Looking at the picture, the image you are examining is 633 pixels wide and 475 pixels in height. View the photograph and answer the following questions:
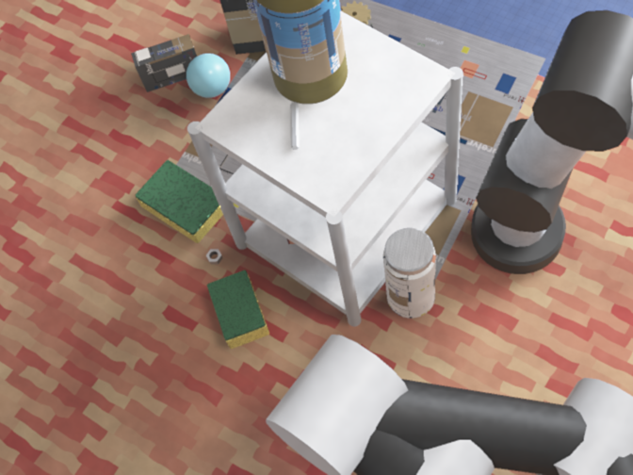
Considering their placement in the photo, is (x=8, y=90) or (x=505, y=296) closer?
(x=505, y=296)

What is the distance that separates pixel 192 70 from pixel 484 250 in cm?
52.0

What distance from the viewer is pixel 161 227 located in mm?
1338

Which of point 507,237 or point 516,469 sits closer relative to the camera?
point 516,469

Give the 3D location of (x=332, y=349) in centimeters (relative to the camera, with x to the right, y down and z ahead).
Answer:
(1.6, 11.3, 92.2)

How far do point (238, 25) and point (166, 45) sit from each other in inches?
4.54

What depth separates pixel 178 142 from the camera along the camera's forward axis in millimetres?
1403

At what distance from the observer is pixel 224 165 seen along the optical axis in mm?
1375

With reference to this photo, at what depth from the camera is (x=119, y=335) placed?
126.8 centimetres

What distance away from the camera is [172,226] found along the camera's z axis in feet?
4.361

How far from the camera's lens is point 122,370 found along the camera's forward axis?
48.94 inches

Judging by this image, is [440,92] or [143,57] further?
[143,57]

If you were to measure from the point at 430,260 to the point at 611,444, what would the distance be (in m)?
0.297

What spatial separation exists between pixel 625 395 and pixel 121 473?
63.2 cm

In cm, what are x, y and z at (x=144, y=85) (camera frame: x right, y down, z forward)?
(-26.9, -23.8, 143.6)

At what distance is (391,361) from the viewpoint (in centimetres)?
120.6

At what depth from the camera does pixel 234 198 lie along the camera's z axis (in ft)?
3.817
